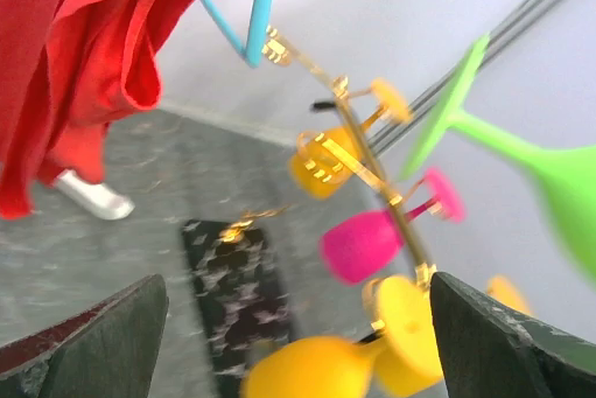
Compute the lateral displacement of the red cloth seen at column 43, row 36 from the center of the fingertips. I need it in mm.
154 millimeters left.
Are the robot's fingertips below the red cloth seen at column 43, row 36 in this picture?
Yes.
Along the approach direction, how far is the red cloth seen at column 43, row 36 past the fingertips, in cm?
18.4 centimeters.
